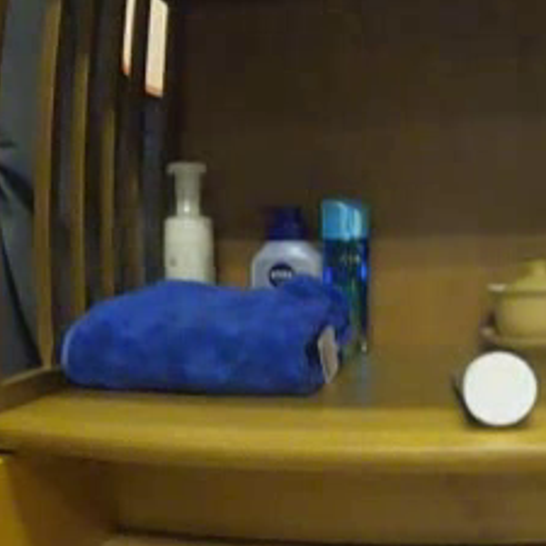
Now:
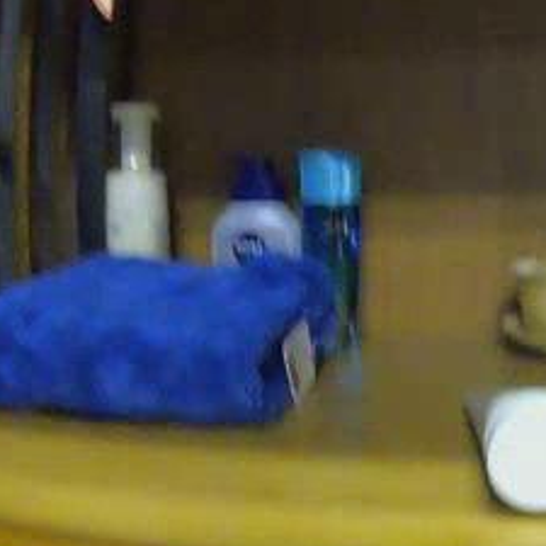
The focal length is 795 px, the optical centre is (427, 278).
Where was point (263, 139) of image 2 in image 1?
[290, 191]
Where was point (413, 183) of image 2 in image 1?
[409, 225]
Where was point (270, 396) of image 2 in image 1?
[312, 373]
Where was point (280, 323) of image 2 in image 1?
[315, 326]
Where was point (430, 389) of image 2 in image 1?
[425, 378]
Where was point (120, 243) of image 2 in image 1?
[177, 273]
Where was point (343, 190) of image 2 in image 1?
[355, 230]
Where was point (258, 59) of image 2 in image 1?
[281, 125]
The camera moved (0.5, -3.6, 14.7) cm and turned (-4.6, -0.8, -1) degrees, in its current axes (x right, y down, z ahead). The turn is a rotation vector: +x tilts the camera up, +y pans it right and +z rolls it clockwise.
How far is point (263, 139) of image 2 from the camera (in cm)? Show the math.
In image 1: (290, 191)
Lens distortion: too large to triangulate
Estimated depth ≈ 61.4 cm
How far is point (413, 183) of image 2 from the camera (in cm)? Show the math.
In image 1: (409, 225)
Lens distortion: too large to triangulate
Estimated depth ≈ 61.2 cm
